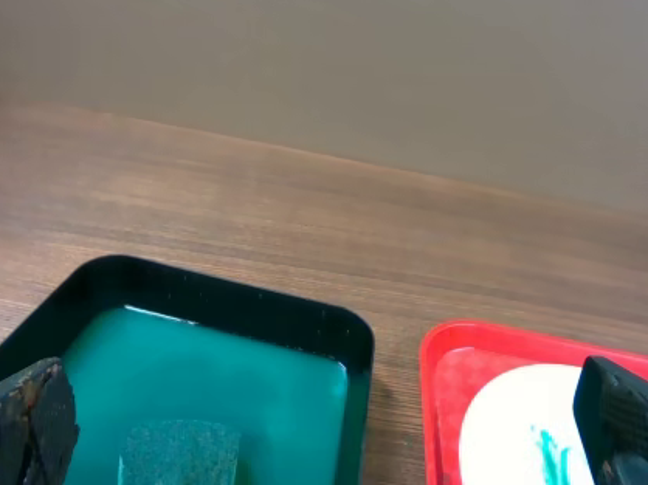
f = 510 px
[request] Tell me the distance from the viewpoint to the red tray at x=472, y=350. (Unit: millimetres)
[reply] 357 mm.
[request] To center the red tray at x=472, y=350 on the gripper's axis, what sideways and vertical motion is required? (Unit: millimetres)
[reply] Right 102 mm, then down 176 mm.
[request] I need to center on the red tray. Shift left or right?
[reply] Right.
